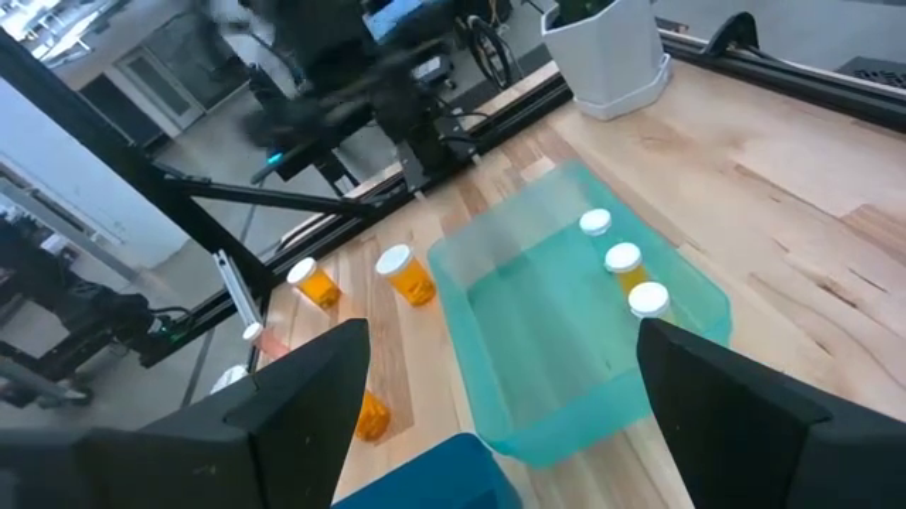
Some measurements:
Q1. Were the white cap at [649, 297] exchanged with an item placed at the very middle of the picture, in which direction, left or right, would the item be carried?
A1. right

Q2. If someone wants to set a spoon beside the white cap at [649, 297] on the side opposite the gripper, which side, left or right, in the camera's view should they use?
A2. right

